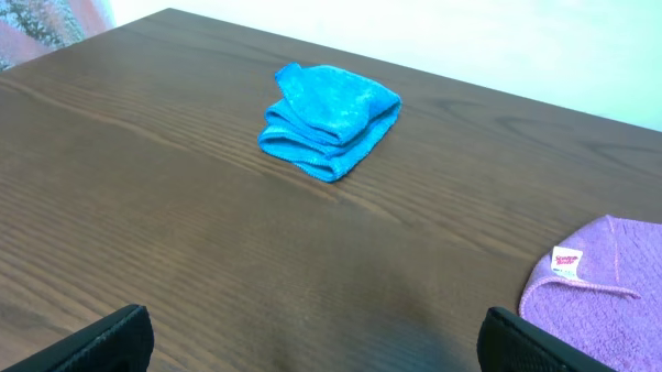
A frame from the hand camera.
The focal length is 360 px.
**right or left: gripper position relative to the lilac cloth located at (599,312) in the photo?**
left

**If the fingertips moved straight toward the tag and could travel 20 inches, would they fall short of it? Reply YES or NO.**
NO.

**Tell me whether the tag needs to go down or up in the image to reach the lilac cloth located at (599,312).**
down

